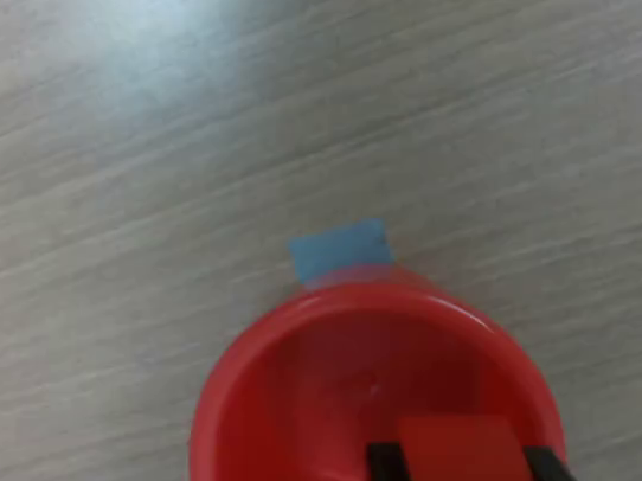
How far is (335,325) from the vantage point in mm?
251

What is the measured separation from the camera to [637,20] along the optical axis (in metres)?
0.237

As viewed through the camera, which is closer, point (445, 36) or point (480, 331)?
point (480, 331)

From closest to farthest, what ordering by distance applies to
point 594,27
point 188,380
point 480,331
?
point 480,331
point 594,27
point 188,380

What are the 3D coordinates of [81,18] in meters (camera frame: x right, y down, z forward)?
(-0.081, -0.075, 0.244)

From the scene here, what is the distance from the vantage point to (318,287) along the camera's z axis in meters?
0.196

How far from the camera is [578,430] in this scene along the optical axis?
0.259 metres

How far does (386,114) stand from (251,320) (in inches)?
3.41

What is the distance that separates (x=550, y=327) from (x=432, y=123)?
0.082 metres

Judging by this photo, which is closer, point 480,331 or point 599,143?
point 480,331

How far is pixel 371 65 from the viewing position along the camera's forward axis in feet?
0.798

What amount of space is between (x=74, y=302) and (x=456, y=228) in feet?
0.454

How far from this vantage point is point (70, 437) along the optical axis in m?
0.269

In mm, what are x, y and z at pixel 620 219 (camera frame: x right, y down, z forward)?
(101, -7, 248)

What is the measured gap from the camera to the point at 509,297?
0.253 metres

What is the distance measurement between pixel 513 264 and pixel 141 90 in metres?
0.141

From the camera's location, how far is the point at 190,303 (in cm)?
25.9

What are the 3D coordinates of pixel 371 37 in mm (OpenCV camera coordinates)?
(17, -68, 242)

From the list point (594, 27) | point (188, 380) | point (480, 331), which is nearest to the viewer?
point (480, 331)

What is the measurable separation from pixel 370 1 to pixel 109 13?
0.286 feet

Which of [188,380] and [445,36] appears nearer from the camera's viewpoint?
[445,36]

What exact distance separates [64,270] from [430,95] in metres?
0.142

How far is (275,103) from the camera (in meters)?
0.246
